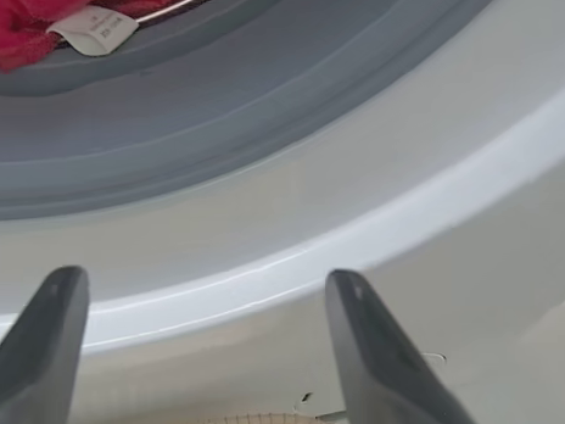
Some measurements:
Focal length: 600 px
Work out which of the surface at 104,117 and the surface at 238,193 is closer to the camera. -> the surface at 104,117
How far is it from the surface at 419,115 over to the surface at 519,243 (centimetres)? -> 10 centimeters
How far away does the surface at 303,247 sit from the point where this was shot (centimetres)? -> 24 centimeters
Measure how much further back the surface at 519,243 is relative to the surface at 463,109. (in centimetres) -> 6 centimeters
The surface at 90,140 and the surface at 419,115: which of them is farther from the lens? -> the surface at 419,115
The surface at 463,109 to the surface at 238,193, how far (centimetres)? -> 8 centimeters
